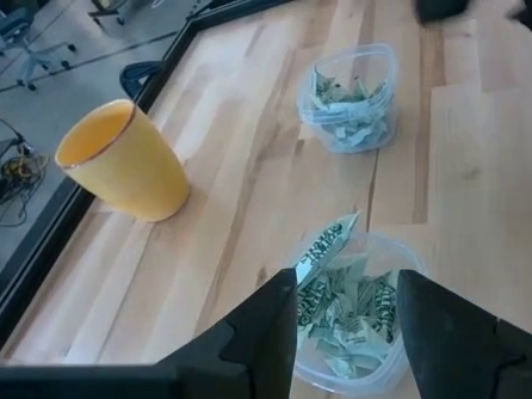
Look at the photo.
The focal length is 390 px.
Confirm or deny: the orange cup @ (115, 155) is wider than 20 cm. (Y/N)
N.
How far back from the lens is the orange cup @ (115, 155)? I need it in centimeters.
Roughly 32.4 cm.
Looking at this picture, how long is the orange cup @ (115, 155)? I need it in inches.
Roughly 4.9 in.
